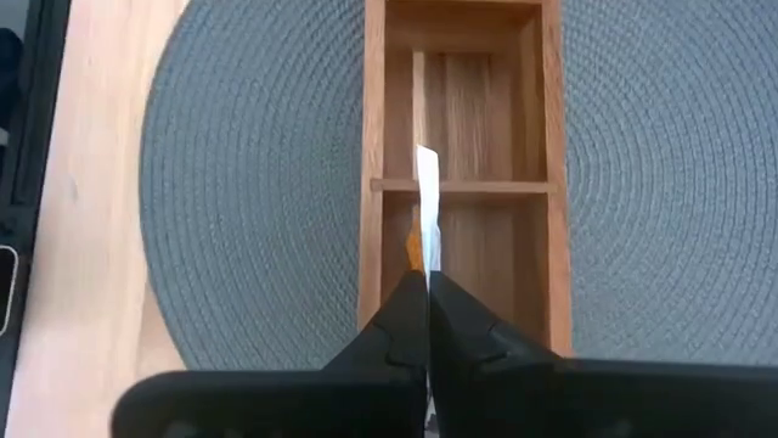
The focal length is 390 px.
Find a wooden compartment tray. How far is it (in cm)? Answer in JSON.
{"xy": [463, 59], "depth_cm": 19.6}
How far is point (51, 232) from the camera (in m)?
0.19
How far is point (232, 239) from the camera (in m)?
0.19
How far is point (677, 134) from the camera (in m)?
0.20
